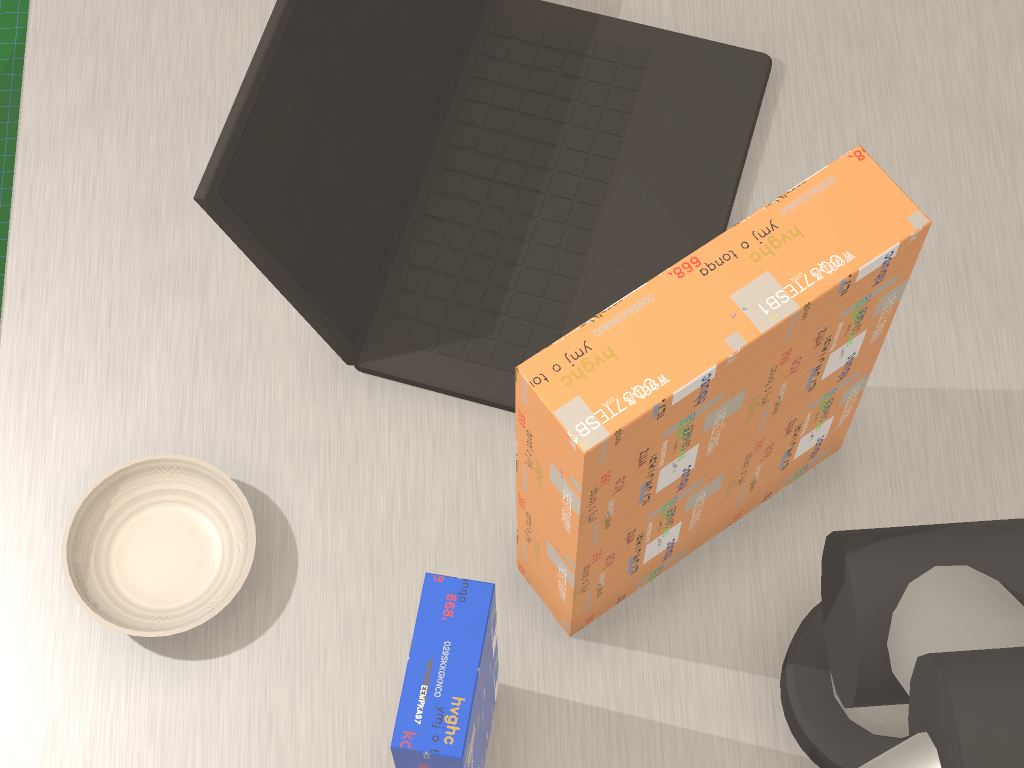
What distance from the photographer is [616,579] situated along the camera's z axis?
1.07 meters

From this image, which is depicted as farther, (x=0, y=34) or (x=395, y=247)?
(x=0, y=34)

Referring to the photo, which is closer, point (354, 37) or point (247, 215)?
point (247, 215)

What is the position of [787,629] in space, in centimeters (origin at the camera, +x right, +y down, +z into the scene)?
(16.6, 14.8, 111.0)

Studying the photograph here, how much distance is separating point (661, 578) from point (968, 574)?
0.858ft

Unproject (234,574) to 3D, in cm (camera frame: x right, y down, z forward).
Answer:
(-16.8, 11.5, 111.1)

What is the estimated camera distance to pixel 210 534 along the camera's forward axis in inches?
44.59

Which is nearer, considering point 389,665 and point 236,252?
point 389,665

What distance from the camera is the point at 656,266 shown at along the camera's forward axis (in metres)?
1.20

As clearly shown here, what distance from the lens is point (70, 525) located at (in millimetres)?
1110

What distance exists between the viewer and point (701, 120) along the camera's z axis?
4.097 feet

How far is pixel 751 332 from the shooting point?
874 mm

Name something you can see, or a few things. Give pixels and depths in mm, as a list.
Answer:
- bowl (158, 545): 1130 mm

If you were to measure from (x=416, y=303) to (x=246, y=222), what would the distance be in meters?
0.16

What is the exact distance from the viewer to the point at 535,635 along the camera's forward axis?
1.11m

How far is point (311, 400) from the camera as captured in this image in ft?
3.85

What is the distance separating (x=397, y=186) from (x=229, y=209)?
17.9 cm

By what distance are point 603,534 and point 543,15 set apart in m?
0.46
